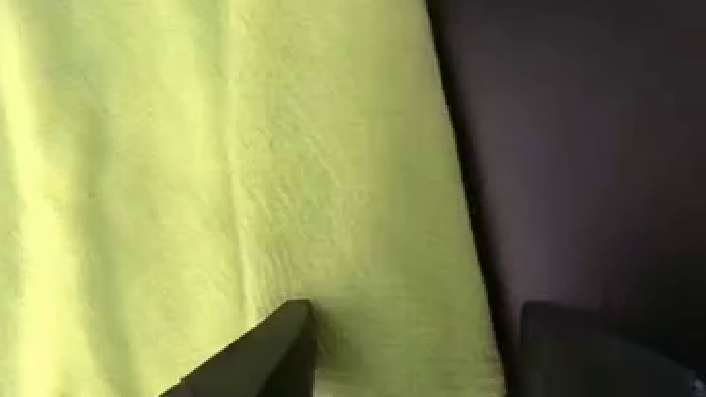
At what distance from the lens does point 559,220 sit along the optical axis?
0.12m

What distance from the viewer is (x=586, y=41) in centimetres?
12.4

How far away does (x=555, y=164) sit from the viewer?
12.3 cm

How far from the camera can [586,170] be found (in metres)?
0.12

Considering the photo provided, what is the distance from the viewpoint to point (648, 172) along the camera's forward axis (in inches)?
4.57

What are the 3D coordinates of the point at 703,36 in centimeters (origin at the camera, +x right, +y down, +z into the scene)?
(6.5, -3.0, 11.7)

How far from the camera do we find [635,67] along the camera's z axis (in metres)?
0.12

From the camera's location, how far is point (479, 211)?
0.13 metres

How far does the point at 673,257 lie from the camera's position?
0.11m

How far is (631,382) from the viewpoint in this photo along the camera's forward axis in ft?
0.24
